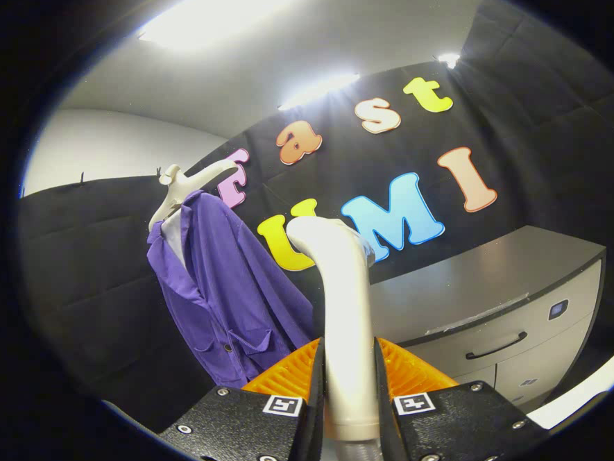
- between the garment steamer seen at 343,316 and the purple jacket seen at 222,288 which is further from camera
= purple jacket
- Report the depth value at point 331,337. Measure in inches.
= 4.5
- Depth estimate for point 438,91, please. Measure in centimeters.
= 71.8
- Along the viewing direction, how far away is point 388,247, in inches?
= 33.0
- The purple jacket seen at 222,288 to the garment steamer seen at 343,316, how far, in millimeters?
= 385
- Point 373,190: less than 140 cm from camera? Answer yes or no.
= Yes
